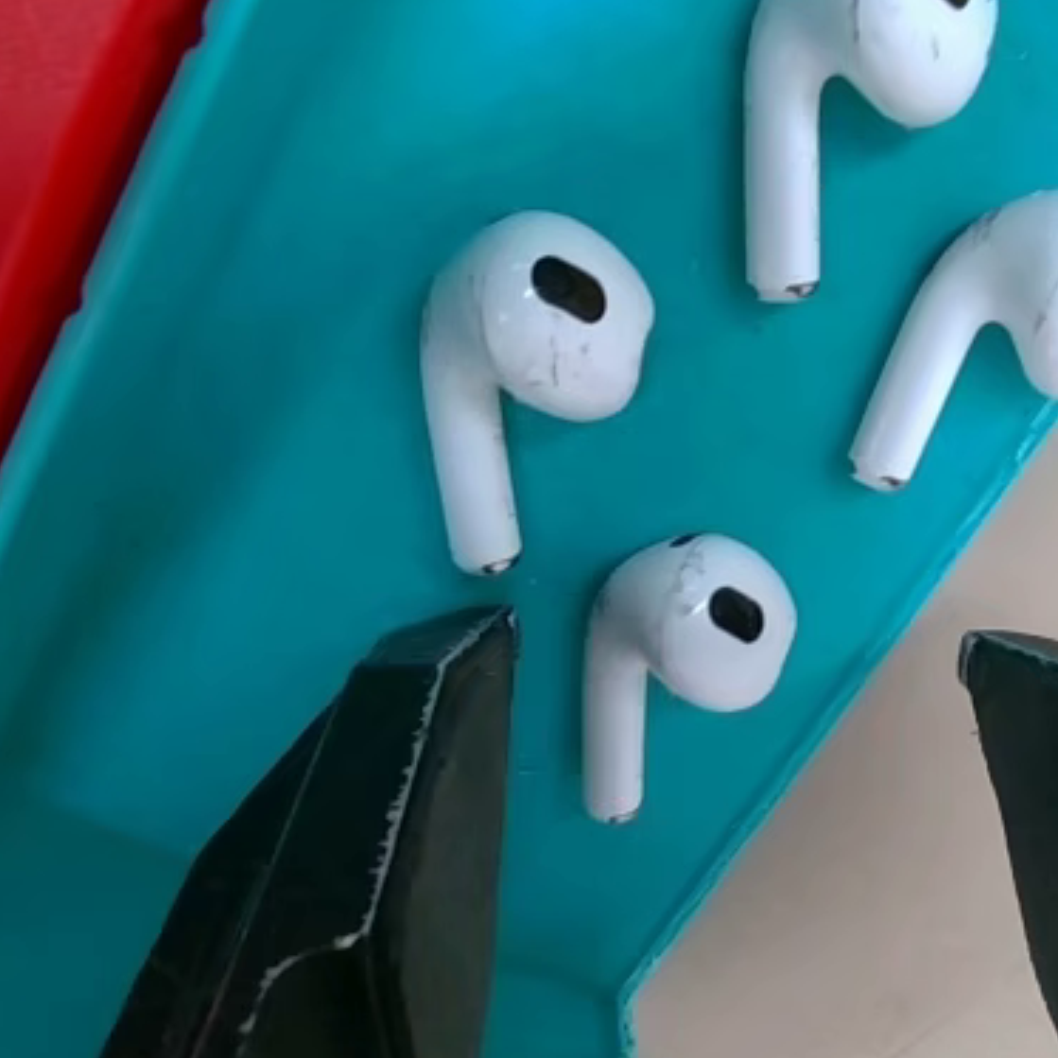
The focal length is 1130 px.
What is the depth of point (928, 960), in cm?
12.1
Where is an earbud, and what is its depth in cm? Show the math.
Location: (543, 310)
Edges: (437, 474), (604, 238)
Span in the image = sqrt((604 - 437)**2 + (474 - 238)**2) = 289 px
Actual span ~ 2.3 cm
Distance from the camera = focal length * actual span / span in the image = 1130 * 2.3 / 289 = 9.0 cm
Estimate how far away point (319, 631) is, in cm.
9.9
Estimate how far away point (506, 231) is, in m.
0.082
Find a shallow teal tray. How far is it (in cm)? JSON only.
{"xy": [208, 529], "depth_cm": 9.4}
